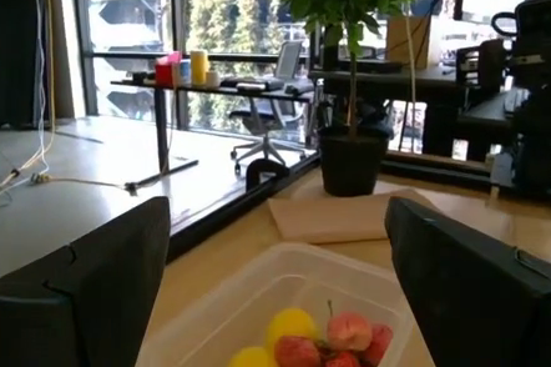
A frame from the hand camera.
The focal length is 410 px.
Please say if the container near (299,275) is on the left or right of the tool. right
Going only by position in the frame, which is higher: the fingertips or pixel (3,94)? pixel (3,94)
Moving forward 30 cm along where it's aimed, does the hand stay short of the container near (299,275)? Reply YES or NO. NO
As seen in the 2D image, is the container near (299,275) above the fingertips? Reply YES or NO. NO
